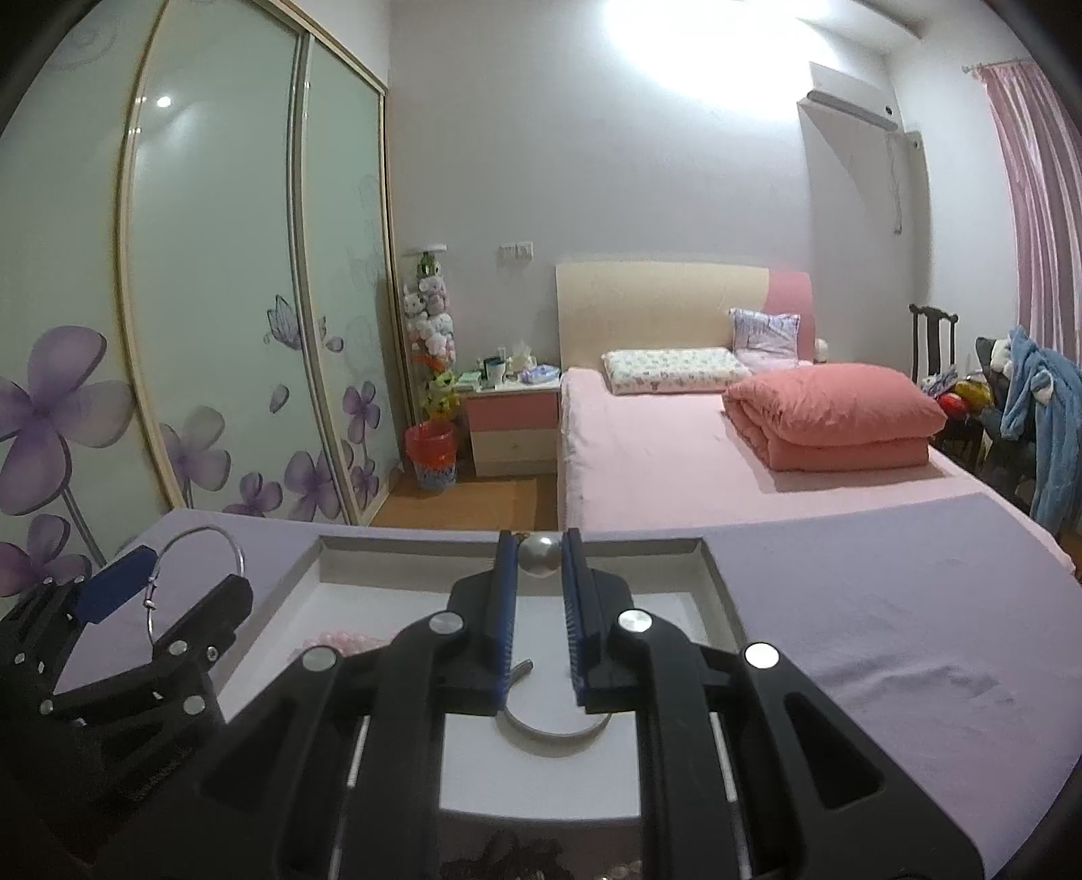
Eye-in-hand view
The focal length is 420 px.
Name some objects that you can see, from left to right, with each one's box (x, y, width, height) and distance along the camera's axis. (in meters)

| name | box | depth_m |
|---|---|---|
| white tray | [219, 537, 524, 285] | 0.312 |
| red trash bin | [405, 420, 52, 73] | 1.926 |
| pink nightstand | [463, 378, 97, 99] | 1.990 |
| silver open bangle | [502, 659, 110, 86] | 0.231 |
| bed | [557, 262, 517, 309] | 1.179 |
| floral pillow | [603, 347, 148, 48] | 1.715 |
| folded pink quilt | [723, 364, 222, 107] | 0.944 |
| floral pillow | [730, 308, 70, 66] | 1.891 |

